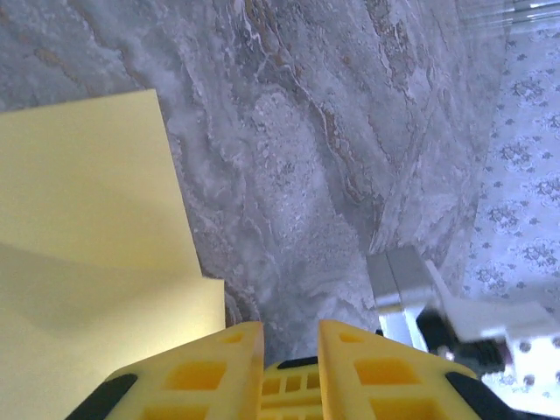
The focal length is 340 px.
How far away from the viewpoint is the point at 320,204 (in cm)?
21.2

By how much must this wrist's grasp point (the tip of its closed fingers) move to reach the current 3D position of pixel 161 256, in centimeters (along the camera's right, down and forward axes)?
(-4.9, -1.7, 4.0)

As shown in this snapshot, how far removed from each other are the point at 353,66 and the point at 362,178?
0.250 feet

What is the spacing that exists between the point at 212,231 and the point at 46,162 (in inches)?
2.66

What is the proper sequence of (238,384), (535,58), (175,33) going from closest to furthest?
(238,384)
(175,33)
(535,58)

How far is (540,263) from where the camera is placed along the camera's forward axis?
1.894 feet

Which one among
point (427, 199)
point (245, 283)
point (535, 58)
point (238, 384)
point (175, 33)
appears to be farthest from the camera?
point (535, 58)

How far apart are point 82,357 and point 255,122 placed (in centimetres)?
11.5

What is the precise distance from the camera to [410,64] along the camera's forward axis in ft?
0.92

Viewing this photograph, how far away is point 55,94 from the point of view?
0.321 feet

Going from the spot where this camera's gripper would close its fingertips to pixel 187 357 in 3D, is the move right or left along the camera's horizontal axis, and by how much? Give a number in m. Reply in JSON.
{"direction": "left", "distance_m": 0.021}

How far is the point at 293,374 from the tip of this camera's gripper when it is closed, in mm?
95

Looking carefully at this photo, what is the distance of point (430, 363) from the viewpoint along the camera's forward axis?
0.07 m

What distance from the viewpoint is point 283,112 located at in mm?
172

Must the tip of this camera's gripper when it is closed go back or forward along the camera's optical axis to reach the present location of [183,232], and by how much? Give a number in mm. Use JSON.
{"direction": "forward", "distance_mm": 46}

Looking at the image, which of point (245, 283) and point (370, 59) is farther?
point (370, 59)

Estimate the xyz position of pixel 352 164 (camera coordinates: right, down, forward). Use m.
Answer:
(0.046, -0.032, 0.233)

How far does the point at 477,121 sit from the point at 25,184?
0.53 m

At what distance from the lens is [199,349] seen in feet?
0.24

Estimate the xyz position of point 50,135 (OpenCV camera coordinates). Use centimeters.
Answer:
(-6.8, -2.2, 9.8)

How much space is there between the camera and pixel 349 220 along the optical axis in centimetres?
24.3

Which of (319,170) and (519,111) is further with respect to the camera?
(519,111)

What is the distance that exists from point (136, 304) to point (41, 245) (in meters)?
0.04

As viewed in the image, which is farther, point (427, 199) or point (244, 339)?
point (427, 199)

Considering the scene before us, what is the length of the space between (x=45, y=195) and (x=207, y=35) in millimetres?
82

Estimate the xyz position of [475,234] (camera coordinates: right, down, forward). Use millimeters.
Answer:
(362, 45, 645)

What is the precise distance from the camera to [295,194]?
0.19 metres
